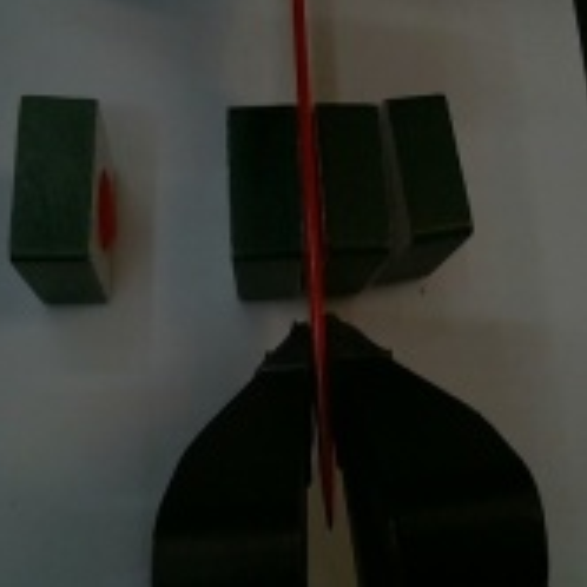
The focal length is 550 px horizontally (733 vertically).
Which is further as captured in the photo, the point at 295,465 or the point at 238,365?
the point at 238,365

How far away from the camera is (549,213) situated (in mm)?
192

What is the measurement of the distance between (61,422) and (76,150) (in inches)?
2.32

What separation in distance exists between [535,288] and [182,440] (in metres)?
0.123

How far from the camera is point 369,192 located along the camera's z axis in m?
0.145

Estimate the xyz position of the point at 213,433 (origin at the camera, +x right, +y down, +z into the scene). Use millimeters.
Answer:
(-13, 17, 91)

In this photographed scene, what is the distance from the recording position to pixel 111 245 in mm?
167

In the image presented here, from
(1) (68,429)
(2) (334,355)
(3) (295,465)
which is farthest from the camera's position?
(1) (68,429)

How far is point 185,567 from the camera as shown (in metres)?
0.071

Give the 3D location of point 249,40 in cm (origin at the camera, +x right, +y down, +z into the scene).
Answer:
(-1.6, -6.8, 19.4)

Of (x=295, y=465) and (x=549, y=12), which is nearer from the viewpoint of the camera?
(x=295, y=465)

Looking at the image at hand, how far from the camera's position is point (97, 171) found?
0.485 feet

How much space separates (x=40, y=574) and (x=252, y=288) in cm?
8.2

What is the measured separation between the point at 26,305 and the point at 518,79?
182 mm

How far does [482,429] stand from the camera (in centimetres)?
8.7

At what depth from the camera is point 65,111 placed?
0.146m

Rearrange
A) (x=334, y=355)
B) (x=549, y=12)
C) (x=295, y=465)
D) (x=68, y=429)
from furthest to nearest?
(x=549, y=12) > (x=68, y=429) > (x=334, y=355) > (x=295, y=465)

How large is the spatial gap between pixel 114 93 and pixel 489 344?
0.460 feet

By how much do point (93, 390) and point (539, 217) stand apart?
15.5cm

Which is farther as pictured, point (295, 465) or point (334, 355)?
point (334, 355)

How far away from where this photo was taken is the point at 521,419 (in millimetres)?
174

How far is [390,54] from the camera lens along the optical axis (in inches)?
7.85

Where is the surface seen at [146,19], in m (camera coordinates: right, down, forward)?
(-0.052, -0.073, 0.191)
